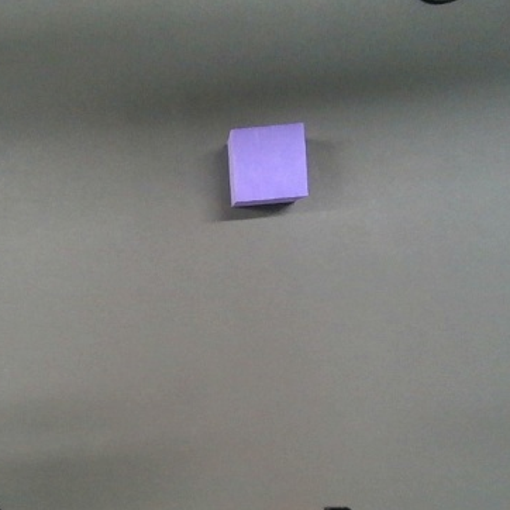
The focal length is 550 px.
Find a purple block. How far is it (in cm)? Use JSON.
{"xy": [266, 155], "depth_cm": 45.1}
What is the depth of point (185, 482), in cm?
56.3
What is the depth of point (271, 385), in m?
0.54
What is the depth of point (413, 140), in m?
0.50
